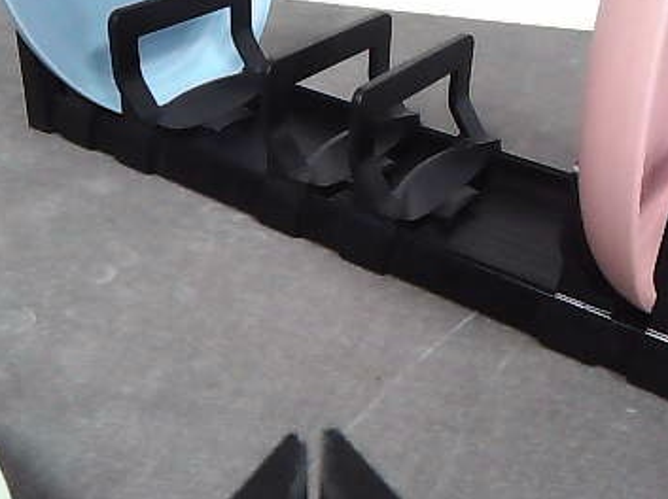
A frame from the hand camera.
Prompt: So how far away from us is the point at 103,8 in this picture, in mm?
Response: 460mm

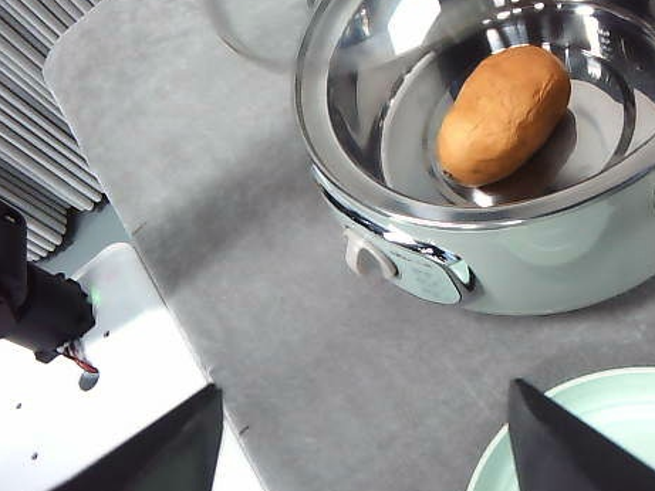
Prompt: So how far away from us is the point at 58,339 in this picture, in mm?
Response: 535mm

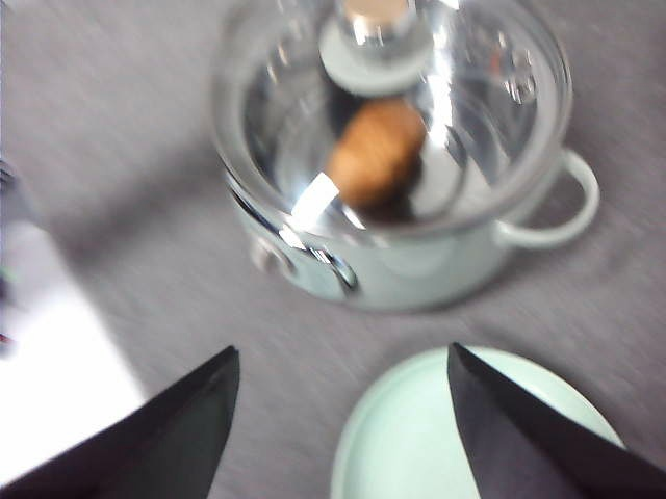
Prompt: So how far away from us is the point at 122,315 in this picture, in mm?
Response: 425mm

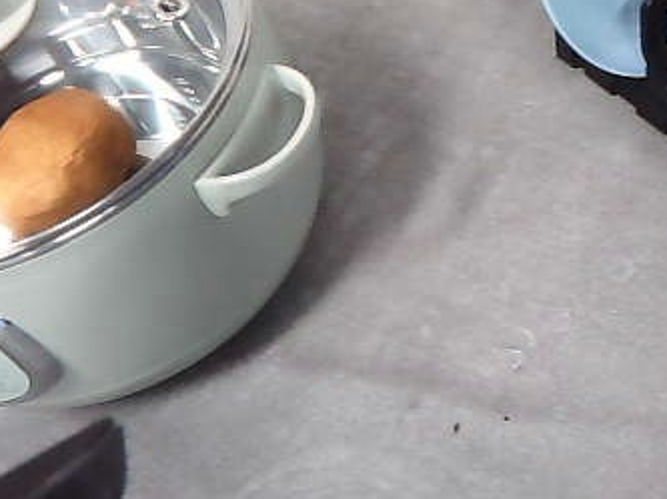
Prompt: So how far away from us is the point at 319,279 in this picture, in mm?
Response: 494mm

